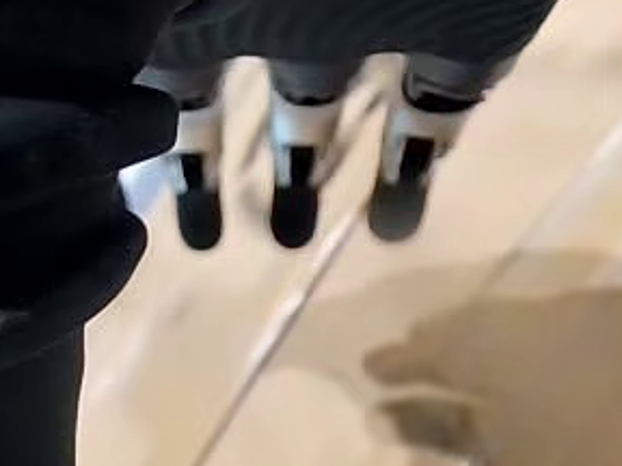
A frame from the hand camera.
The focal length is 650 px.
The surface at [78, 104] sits 5.5 cm from the camera.
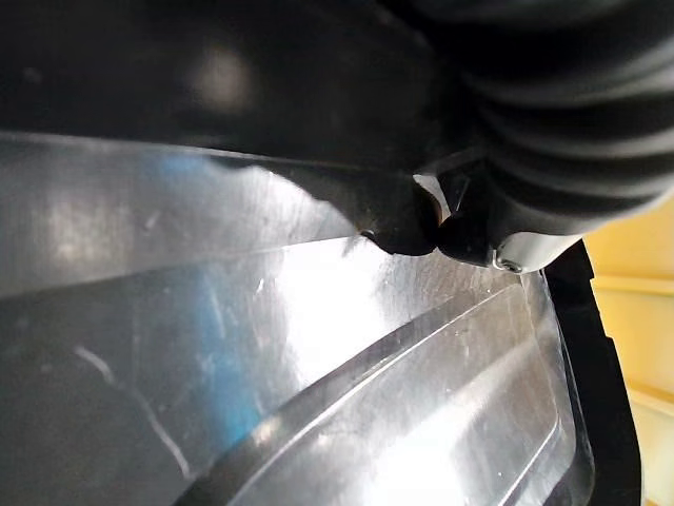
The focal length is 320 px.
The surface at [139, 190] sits 9.6 cm from the camera.
